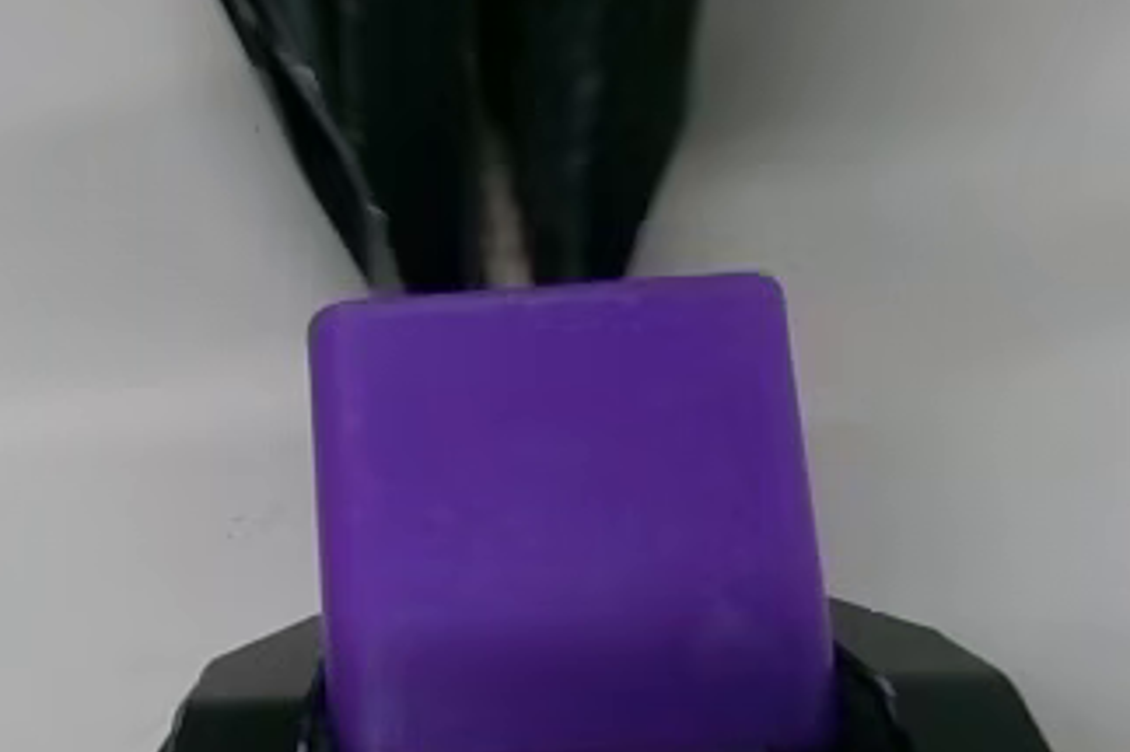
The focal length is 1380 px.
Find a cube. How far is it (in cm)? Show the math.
Location: (565, 543)
Opposite edges: (321, 553), (810, 520)
Size in the image = sqrt((810 - 321)^2 + (553 - 520)^2) = 490 px
Physical size: about 2.8 cm
Distance = focal length * physical size / size in the image = 1380 * 2.8 / 490 = 7.9 cm
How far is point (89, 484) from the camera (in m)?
0.107
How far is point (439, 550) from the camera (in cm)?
7.8
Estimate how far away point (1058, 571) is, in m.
0.101
